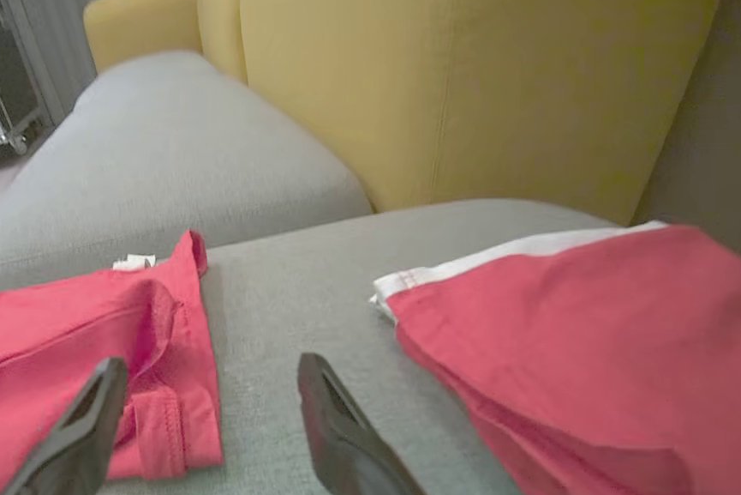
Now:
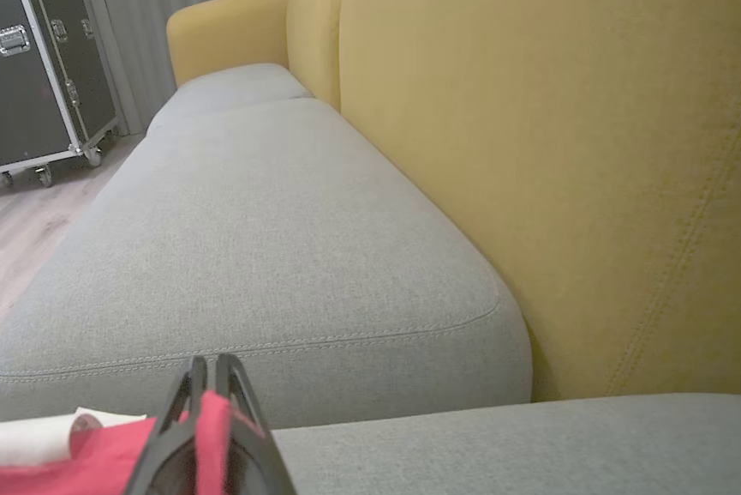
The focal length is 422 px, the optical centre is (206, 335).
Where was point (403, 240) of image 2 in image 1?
[282, 151]
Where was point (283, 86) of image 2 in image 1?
[196, 66]
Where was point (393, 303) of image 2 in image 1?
[273, 185]
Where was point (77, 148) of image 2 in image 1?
[2, 136]
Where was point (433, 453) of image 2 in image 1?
[285, 235]
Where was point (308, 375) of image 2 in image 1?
[217, 239]
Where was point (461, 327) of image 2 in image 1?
[319, 197]
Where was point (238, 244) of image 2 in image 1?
[160, 162]
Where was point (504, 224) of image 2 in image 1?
[351, 134]
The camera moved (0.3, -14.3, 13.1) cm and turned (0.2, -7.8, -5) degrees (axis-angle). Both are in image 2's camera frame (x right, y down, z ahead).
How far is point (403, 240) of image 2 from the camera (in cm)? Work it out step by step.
Match in image 1: (282, 151)
Lens distortion: small
Without the rotation = (282, 151) rotated by (-0.2, 7.8, 5) degrees = (360, 156)
Parallax in y = 156 - 240 = -84 px
Pixels from centre = 156 - 335 = -179 px
Depth = (focal length · move down - pixels from centre · move ahead) / parallax = (422 · (-14.3) - (-179) · 13.1) / (-84) = (-6034.6 - (-2344.9)) / (-84) = -3689.7 / (-84) = 43.9 cm
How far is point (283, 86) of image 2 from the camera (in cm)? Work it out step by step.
Match in image 1: (196, 66)
Lens distortion: small
Without the rotation = (196, 66) rotated by (-0.2, 7.8, 5) degrees = (277, 68)
Parallax in y = 68 - 86 = -18 px
Pixels from centre = 68 - 335 = -267 px
Depth = (focal length · move down - pixels from centre · move ahead) / parallax = (422 · (-14.3) - (-267) · 13.1) / (-18) = (-6034.6 - (-3497.7)) / (-18) = -2536.9 / (-18) = 140.9 cm
